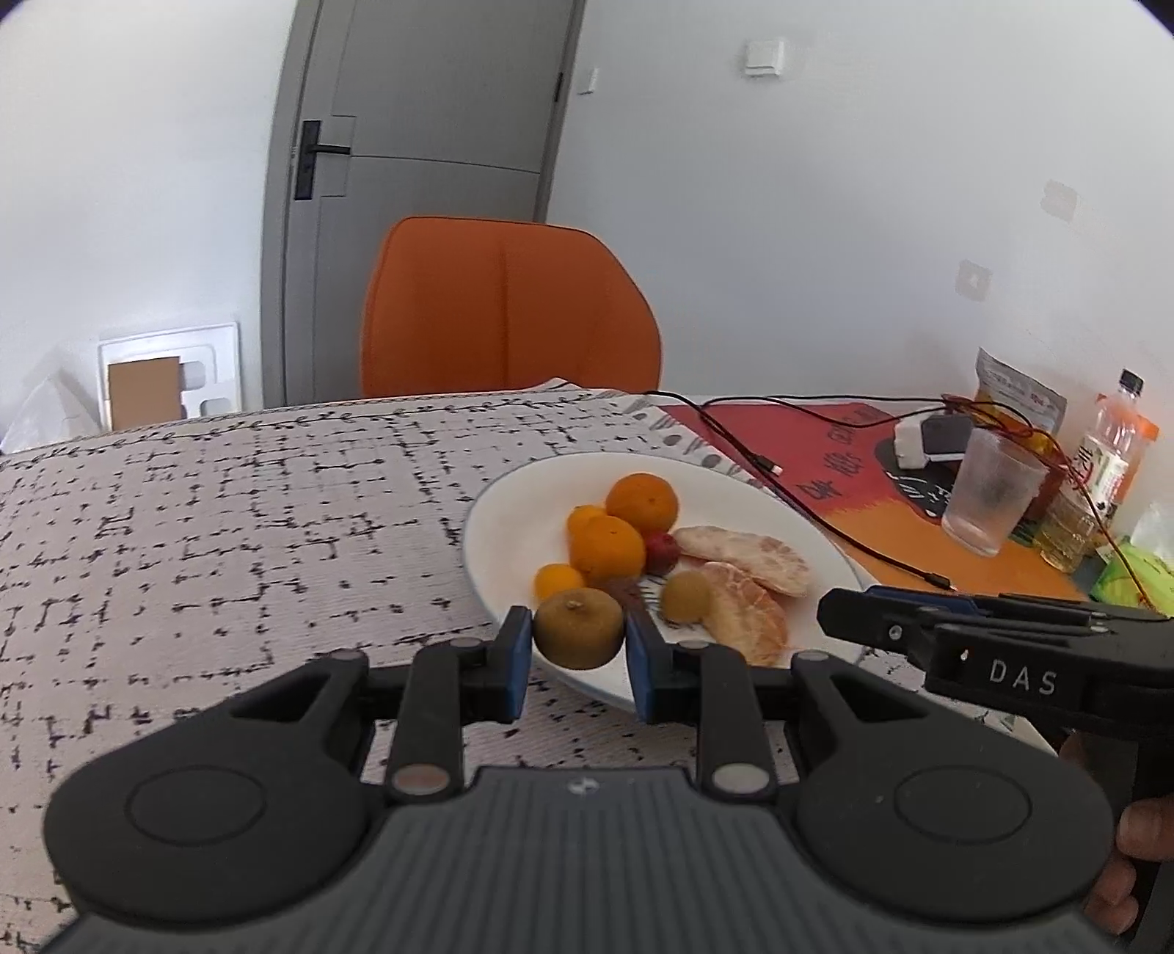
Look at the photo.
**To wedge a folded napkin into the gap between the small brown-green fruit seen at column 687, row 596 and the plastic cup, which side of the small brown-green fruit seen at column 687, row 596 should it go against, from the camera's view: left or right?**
right

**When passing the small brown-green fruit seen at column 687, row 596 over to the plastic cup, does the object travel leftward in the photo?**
no

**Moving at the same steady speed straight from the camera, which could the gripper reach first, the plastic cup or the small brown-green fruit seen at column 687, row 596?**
the small brown-green fruit

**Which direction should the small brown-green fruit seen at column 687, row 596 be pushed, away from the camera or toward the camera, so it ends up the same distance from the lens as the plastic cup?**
away from the camera

